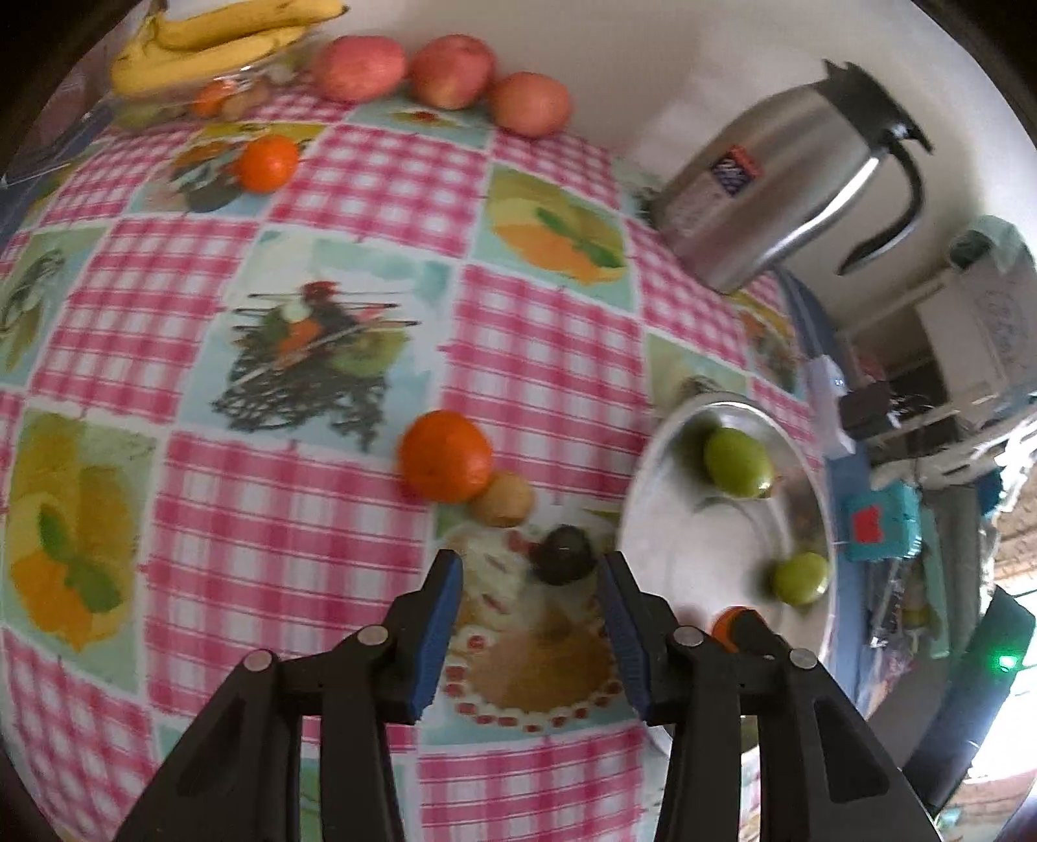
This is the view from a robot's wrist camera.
**Question:** If a pointer moved straight across the picture from left to right, would it pass the steel jug before the brown fruit located at column 502, row 499? Return JSON.
**Answer:** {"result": "no"}

**Question:** To push the steel jug off the nearer of the photo's left and right edges, which side of it do I poke, right or left? Return JSON.
**Answer:** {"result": "left"}

**Question:** Which wording, farther from or closer to, turns 'the steel jug is ___ the lens than the orange located at column 444, row 456' into a correct statement? Return JSON.
**Answer:** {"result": "farther from"}

